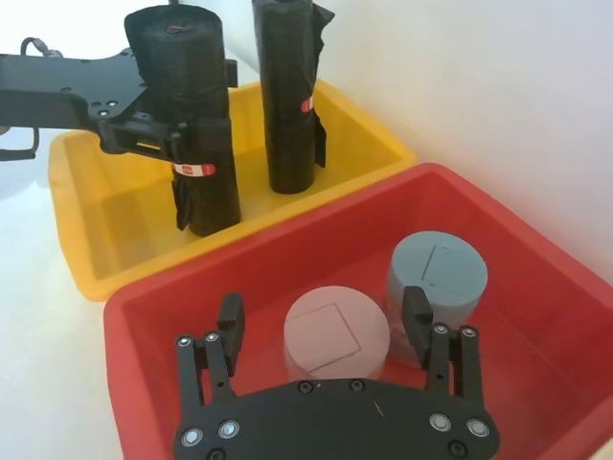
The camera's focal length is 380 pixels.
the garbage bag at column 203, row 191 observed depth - 279 millimeters
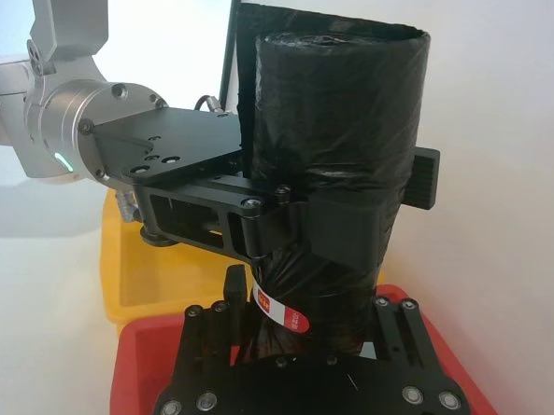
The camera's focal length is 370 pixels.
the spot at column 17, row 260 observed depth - 360 millimeters
